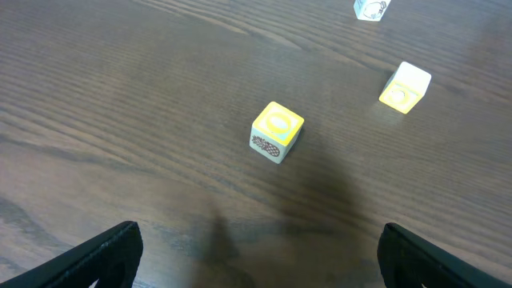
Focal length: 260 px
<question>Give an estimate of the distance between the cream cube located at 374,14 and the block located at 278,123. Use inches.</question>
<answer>approx 9.0in</answer>
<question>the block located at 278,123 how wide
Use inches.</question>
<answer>1.2in wide.</answer>
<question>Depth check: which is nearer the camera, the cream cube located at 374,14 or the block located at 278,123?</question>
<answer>It looks like the block is nearer.</answer>
